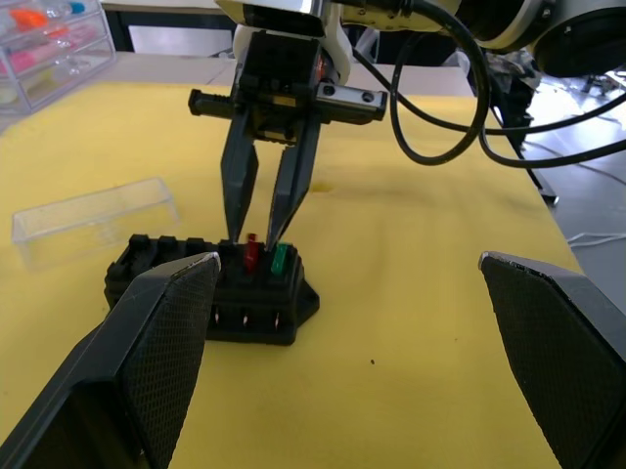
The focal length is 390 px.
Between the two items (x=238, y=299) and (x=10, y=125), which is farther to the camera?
(x=10, y=125)

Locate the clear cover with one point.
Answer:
[94,217]

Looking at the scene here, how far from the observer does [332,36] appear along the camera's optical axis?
0.204 m

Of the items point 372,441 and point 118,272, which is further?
point 118,272

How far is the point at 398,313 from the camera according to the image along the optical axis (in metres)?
0.191

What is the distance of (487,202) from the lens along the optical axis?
278 mm

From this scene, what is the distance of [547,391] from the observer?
7.4 cm

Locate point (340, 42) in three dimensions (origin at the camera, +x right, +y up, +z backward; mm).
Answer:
(16, 104, -213)

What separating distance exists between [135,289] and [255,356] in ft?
0.352

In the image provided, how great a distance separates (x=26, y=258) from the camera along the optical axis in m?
0.222

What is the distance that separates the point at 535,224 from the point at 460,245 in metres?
0.065

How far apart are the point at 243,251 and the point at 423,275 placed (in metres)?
0.101

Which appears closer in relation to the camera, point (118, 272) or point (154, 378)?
point (154, 378)

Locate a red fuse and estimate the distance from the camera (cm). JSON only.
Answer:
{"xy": [251, 253], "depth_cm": 17.8}

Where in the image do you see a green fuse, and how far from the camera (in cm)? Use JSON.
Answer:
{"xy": [278, 259], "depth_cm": 17.6}

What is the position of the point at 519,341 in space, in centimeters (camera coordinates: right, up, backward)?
(4.7, -2.6, -8.4)

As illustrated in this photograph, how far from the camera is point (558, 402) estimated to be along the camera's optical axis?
0.231 feet

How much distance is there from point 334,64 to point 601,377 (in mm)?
202

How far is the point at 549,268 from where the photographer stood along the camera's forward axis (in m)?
0.081

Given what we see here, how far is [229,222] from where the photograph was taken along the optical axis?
197mm
